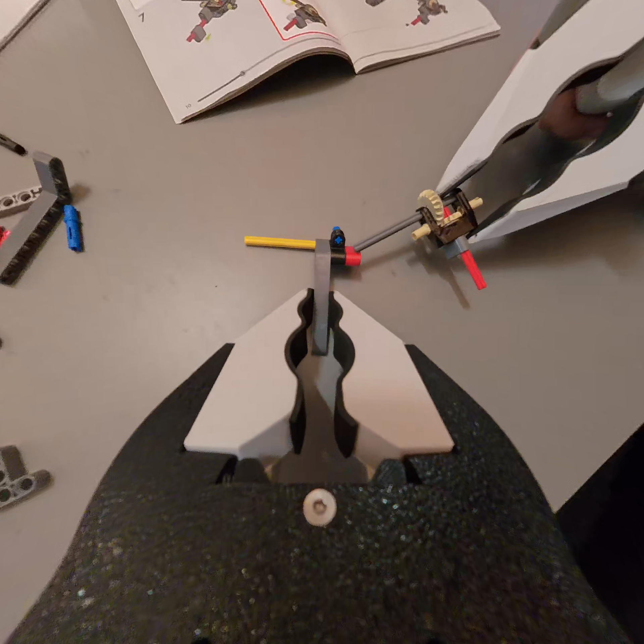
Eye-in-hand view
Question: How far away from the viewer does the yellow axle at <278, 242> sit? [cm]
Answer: I'd say 15.3cm.

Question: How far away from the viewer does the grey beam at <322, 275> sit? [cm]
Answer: I'd say 14.0cm.

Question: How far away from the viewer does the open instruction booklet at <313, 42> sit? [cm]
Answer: I'd say 16.3cm.

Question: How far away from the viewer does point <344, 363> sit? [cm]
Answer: I'd say 10.7cm.

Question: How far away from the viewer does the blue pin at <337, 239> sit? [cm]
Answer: I'd say 14.3cm.

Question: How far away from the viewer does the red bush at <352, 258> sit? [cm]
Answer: I'd say 14.3cm.

